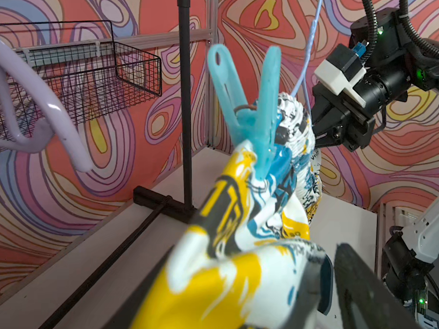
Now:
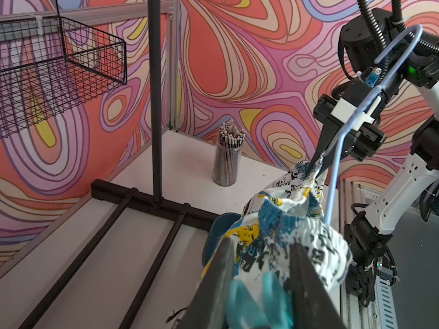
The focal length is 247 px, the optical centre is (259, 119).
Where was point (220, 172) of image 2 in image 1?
hidden
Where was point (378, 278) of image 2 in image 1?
[422, 316]
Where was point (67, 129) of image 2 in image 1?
[117, 138]
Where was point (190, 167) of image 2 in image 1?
hidden
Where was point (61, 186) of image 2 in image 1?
[109, 190]
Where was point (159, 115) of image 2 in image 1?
[188, 124]
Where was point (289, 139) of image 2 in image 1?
[322, 157]
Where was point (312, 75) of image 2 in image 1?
hidden
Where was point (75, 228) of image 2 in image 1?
[116, 227]
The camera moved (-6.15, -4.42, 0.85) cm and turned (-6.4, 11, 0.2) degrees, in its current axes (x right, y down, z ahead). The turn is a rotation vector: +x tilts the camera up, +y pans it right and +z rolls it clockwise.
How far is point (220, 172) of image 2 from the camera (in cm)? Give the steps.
Same point in image 1: hidden, so can't triangulate
Depth ≈ 79.6 cm
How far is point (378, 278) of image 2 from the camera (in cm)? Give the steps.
Same point in image 1: (422, 316)
Lens distortion: small, but non-square pixels can throw off triangulation
Depth ≈ 65.2 cm
